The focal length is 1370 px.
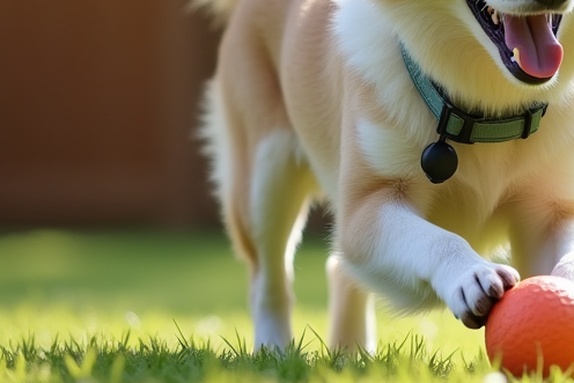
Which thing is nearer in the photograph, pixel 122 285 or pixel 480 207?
pixel 480 207

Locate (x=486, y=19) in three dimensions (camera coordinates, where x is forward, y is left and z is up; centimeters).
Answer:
(321, -47, 41)

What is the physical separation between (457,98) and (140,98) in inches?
275

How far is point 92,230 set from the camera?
33.4 feet

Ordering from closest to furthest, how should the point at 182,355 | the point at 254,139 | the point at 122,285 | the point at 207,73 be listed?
the point at 182,355 < the point at 254,139 < the point at 122,285 < the point at 207,73

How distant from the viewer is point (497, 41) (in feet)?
10.4

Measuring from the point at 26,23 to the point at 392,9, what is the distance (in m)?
7.63

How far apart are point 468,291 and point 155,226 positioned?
279 inches

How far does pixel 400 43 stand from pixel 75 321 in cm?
158

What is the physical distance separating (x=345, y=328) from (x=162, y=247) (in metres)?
4.71

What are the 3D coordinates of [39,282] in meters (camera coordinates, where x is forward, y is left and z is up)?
(7.15, 1.24, -0.46)

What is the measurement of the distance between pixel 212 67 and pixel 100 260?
212 cm

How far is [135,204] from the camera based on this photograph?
394 inches

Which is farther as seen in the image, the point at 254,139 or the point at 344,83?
the point at 254,139

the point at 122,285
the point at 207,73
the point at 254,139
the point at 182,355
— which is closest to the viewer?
the point at 182,355

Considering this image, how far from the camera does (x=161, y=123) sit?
9871 millimetres

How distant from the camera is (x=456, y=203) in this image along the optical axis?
11.3 feet

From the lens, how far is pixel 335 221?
3722 millimetres

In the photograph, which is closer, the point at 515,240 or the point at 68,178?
the point at 515,240

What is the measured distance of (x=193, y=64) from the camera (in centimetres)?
965

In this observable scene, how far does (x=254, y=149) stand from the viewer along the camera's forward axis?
441 centimetres

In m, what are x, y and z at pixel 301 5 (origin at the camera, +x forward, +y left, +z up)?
(4.17, -0.04, 0.57)

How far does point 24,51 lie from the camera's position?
10683mm
